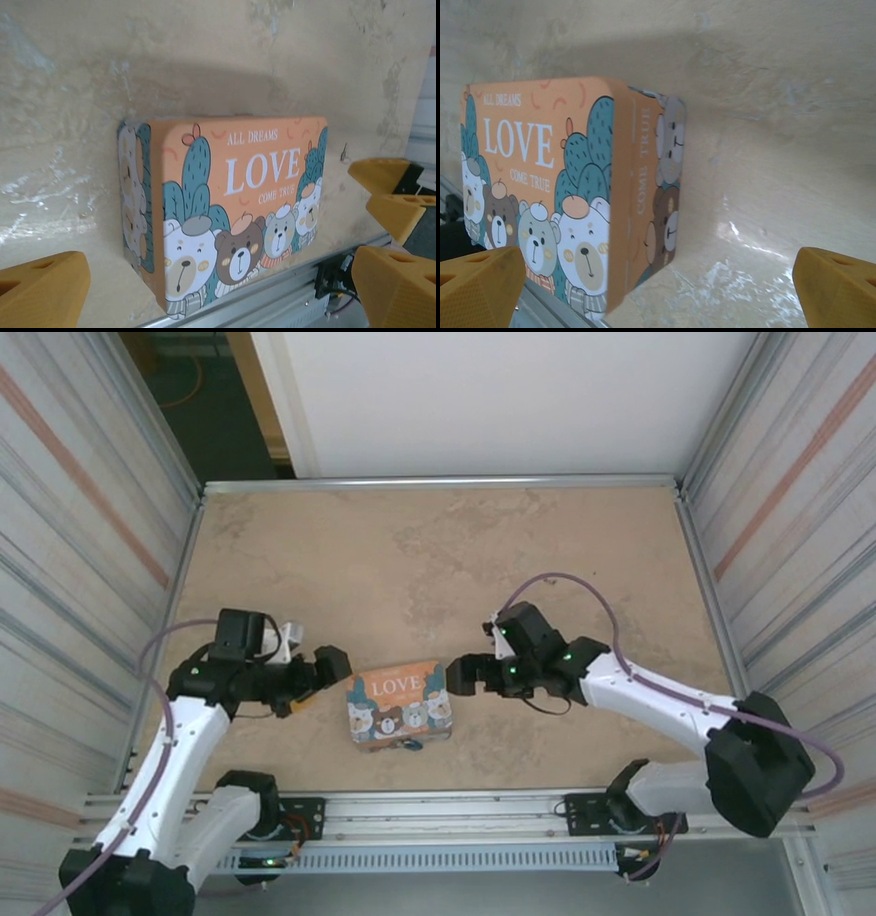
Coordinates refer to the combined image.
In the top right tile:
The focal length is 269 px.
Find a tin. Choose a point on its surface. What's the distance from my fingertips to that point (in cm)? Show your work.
Where the fingertips would meet: pixel (658, 259), depth ≈ 9.4 cm
Tin: pixel (542, 191), depth ≈ 16.0 cm
Forward = object depth − fingertip depth = 16.0 − 9.4 = 6.6 cm
Right of the fingertips ≈ -6.9 cm
Down from the fingertips ≈ -1.6 cm
Distance = √(forward² + right² + down²) = √(6.6² + (-6.9)² + (-1.6)²) = 9.7 cm
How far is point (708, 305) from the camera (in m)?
0.18
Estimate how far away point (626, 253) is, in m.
0.15
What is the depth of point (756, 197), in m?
0.16
